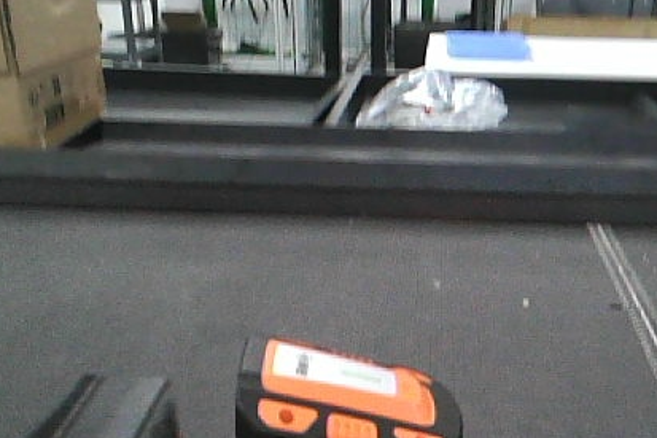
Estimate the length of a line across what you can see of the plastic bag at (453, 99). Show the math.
Real size ≈ 27.9 cm
Opposite edges: (376, 98), (504, 101)
Size in pixels = √((504 − 376)² + (101 − 98)²) = 128 px
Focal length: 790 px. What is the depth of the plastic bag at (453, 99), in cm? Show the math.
Depth = focal length × real size ÷ size in pixels = 790 × 27.9 ÷ 128 = 172.2 cm
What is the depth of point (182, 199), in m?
0.983
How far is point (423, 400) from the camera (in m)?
0.350
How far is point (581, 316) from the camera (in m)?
0.756
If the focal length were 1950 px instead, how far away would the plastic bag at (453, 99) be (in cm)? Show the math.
Depth = focal length × real size ÷ size in pixels = 1950 × 27.9 ÷ 128 = 425.0 cm
